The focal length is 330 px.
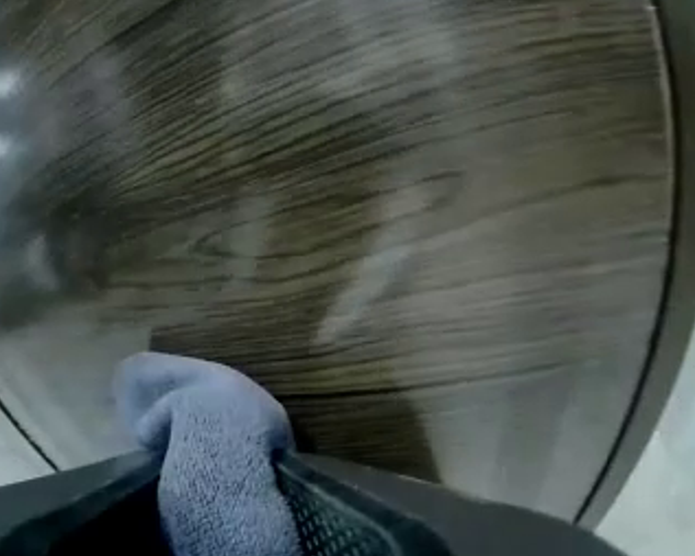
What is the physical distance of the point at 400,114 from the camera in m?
0.084

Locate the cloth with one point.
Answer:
[209, 497]

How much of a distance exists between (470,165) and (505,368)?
64 millimetres

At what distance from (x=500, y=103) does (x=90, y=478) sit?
0.135 meters

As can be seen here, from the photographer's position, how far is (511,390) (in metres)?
0.114

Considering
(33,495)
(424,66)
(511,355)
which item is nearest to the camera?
(33,495)

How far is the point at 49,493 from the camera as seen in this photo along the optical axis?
4.1 centimetres

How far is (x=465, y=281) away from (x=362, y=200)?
3.7 centimetres

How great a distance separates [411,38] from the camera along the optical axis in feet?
0.249

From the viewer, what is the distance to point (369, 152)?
0.285ft

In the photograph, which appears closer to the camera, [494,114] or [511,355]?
[494,114]

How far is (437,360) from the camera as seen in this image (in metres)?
0.110

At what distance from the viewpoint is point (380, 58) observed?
7.8 cm

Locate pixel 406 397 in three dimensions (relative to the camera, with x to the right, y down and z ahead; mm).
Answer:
(22, 40, 116)

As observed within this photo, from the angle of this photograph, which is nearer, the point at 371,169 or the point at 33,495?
the point at 33,495

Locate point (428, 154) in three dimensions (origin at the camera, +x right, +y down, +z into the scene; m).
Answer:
(0.022, -0.031, 0.087)

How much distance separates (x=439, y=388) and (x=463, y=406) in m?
0.012

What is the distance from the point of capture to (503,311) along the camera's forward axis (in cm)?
10.3
